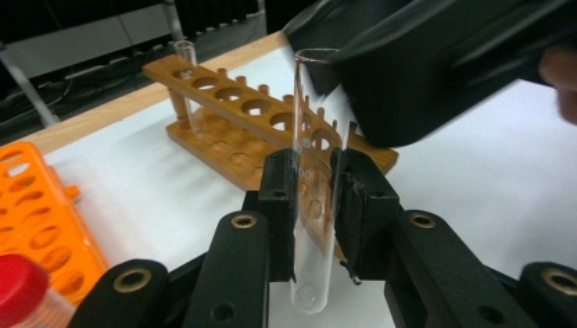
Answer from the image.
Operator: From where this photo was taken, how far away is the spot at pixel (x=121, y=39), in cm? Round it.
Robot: 151 centimeters
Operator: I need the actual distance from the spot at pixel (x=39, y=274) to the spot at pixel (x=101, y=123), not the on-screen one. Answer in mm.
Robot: 361 millimeters
